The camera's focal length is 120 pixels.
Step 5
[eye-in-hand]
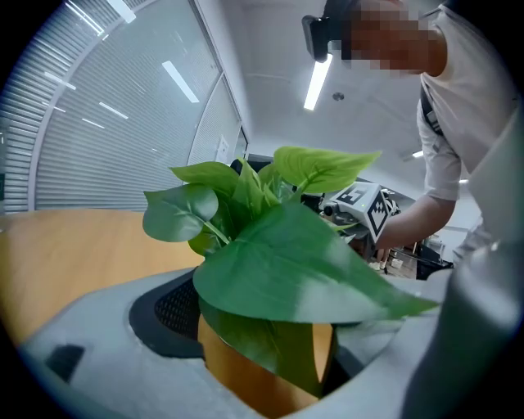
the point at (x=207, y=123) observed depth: 1.21m.
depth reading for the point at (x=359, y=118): 2.20m.
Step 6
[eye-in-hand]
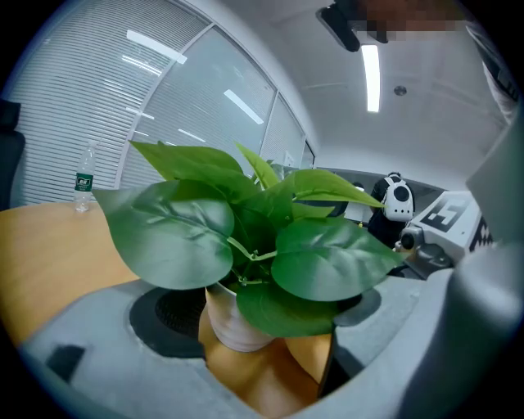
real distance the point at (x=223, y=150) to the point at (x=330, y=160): 2.89m.
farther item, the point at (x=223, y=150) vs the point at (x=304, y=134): The point at (x=304, y=134).
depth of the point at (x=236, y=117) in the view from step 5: 1.94m.
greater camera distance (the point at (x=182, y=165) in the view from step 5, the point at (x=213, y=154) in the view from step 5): The point at (x=213, y=154) in the view from step 5.
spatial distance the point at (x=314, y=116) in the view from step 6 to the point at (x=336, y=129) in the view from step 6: 0.76m.
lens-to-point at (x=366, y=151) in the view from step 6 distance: 2.31m.
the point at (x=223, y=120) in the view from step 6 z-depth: 0.89m.
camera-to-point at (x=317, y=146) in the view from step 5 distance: 3.06m.
